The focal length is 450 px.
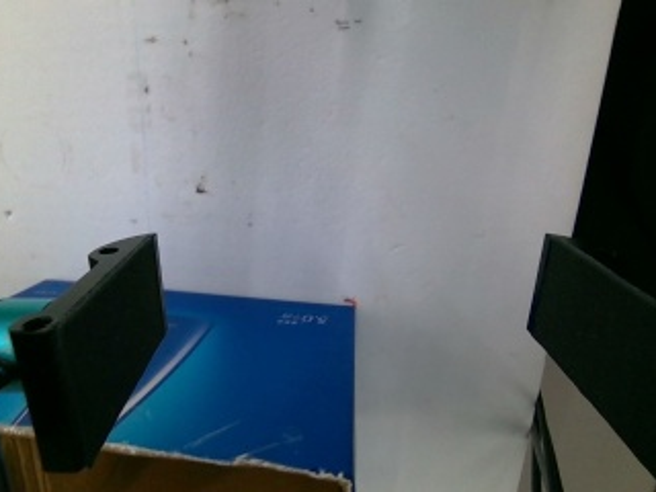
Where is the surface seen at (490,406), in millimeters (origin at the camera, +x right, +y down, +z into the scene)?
(125, 124, 348)

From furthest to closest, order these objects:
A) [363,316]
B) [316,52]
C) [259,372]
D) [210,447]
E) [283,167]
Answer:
[363,316]
[283,167]
[316,52]
[259,372]
[210,447]

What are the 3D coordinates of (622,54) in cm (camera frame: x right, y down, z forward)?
(22.3, -14.6, 34.6)

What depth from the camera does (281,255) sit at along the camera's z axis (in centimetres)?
32.0

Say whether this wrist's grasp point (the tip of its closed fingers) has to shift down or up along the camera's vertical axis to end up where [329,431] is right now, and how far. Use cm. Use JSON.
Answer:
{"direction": "down", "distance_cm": 7.4}

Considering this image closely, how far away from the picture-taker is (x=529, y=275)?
0.316m

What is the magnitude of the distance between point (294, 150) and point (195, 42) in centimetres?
9.4

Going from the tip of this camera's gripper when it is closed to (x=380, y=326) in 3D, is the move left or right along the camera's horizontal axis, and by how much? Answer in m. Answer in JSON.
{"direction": "right", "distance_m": 0.034}

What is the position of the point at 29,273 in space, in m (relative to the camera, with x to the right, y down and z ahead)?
(-0.233, 0.022, 0.335)

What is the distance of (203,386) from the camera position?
21.9 centimetres

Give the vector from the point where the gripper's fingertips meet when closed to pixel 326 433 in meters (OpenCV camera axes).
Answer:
(-0.005, 0.074, 0.080)

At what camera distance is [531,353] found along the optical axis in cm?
33.3

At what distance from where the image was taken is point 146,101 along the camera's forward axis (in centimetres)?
29.5

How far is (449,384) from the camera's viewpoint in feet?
1.129

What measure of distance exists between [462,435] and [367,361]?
100 millimetres

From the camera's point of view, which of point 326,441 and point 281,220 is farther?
point 281,220

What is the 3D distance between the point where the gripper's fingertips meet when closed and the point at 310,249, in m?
0.205

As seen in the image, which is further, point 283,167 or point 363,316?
point 363,316

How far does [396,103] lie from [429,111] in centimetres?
2.2

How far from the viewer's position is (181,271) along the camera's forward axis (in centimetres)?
32.8

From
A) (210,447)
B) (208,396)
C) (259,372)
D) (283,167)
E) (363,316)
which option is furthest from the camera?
(363,316)

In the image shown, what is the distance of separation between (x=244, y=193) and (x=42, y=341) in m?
0.251

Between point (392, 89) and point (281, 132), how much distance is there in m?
0.077

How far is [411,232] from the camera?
1.022 feet

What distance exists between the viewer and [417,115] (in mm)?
290

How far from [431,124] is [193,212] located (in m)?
0.173

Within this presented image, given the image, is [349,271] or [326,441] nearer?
[326,441]
